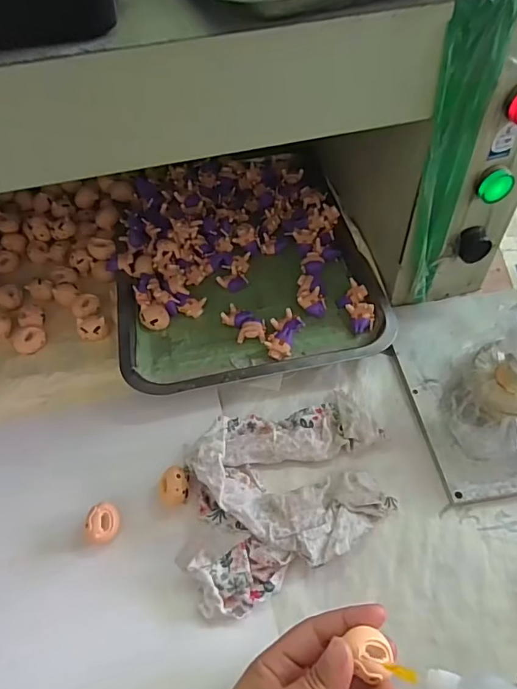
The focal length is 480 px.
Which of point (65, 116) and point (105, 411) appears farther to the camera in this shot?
point (65, 116)

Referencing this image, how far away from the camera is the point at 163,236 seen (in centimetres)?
53.0

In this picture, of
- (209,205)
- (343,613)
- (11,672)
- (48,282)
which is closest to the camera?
(343,613)

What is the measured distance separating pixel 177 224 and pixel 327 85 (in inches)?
10.50

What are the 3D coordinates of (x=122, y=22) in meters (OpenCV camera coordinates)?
(-0.081, -0.191, 0.285)

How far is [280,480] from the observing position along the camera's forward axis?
401mm

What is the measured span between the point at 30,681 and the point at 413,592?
10.66 inches

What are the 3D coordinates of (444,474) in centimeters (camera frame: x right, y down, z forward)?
(15.1, 10.5, 39.1)

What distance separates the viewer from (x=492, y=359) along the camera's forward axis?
395 millimetres

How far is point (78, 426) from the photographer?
1.446 ft

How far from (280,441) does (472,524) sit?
162mm

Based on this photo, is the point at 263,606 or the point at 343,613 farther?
the point at 263,606

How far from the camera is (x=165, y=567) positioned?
1.207 ft

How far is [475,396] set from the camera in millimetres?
398

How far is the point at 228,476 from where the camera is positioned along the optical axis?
377 millimetres

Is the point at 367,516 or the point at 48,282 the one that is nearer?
the point at 367,516

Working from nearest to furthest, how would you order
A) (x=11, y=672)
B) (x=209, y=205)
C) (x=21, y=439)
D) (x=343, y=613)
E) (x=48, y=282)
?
(x=343, y=613) → (x=11, y=672) → (x=21, y=439) → (x=48, y=282) → (x=209, y=205)

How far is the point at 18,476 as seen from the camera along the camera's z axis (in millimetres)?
416

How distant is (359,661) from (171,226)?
0.427 metres

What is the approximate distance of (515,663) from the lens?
1.044ft

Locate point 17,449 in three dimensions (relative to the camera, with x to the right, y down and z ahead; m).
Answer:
(-0.214, 0.093, 0.428)

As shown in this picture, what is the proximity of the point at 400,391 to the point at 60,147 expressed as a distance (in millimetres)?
455

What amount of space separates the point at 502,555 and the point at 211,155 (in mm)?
531
